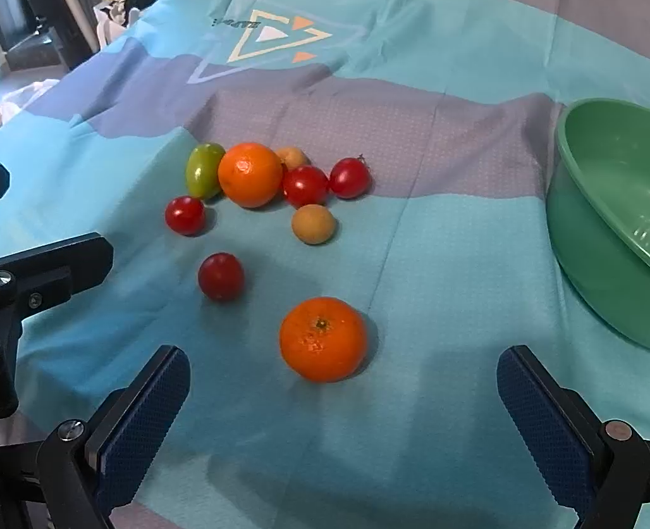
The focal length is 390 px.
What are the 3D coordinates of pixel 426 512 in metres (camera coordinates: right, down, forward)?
(0.039, 0.102, 0.131)

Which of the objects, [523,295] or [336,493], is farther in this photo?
[523,295]

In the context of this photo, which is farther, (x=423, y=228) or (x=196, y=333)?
(x=423, y=228)

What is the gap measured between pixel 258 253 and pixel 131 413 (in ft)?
0.570

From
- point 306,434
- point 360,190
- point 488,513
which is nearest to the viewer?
point 488,513

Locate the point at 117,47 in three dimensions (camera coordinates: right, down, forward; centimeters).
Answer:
(-31.4, -31.4, 45.2)

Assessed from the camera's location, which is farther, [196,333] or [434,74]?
[434,74]

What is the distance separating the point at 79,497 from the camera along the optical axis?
5.0 centimetres

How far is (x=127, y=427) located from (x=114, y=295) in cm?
16.5

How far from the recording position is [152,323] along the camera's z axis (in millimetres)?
207

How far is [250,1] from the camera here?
483mm

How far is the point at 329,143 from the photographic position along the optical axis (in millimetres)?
294

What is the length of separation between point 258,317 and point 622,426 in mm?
184

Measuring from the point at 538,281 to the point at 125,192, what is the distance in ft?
0.881

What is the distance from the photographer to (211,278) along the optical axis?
0.214m

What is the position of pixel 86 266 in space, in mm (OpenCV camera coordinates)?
(-78, 2, 111)

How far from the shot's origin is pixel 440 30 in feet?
1.357

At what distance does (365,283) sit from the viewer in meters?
0.225

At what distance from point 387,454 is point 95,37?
1.559 m

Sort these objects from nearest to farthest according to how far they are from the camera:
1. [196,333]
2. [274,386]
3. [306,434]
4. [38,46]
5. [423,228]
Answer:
[306,434]
[274,386]
[196,333]
[423,228]
[38,46]

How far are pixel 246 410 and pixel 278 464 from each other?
0.033m

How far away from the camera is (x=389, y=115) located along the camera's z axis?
291 millimetres

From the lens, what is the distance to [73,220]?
0.254m
